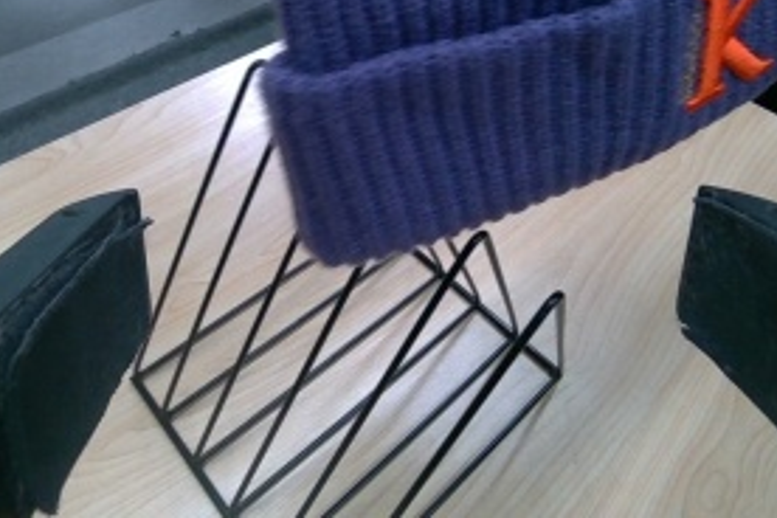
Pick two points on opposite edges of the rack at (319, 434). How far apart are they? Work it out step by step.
True span ≈ 22.8 cm
Edge pixels: (181, 241), (477, 466)
Span in the image = sqrt((477 - 181)^2 + (466 - 241)^2) = 372 px
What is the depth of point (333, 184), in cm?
14.5
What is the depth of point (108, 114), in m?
1.369
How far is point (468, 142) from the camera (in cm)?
14.5
